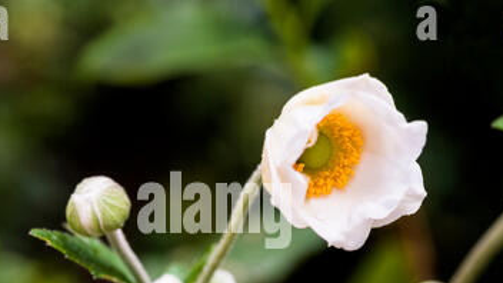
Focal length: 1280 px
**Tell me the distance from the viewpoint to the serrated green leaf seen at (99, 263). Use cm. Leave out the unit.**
33.6

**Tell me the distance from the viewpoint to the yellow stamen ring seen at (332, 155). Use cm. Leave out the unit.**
32.7

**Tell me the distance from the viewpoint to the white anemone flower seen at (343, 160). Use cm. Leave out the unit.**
32.5

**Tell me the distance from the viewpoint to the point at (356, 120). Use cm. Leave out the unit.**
31.9

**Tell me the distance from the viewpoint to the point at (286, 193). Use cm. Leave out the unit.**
30.2

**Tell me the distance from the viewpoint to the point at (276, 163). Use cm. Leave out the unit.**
30.1

